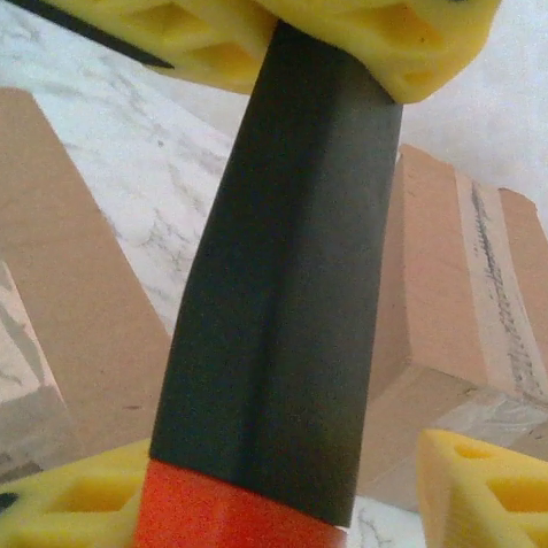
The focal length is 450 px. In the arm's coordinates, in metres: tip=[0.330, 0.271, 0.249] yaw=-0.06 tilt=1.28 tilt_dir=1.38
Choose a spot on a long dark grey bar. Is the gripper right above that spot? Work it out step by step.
Long dark grey bar: at (280, 262)
Spot straight below the gripper: (229, 546)
Gap right in the image: about -0.025 m (measured parallel to the ground, though from here the point appears right of the landing spot)
Gap up in the image: about -0.004 m
Image right, in the arm's axes = (cos(yaw), sin(yaw)) = (cos(-0.06), sin(-0.06)) = (0.998, -0.060)
Image up, in the arm's axes = (-sin(yaw), cos(yaw)) = (0.060, 0.998)
Move = gap right * image right + gap up * image up = -0.025 * (0.998, -0.060) + (-0.004) * (0.060, 0.998) = (-0.025, -0.002) m
Target = tip + move = (0.330, 0.271) + (-0.025, -0.002) = (0.305, 0.269) m
Length of the move = sqrt((-0.025)^2 + (-0.002)^2) = 0.025 m
Lined up (within 0.02 m)? 0.025 >= 0.02, so no
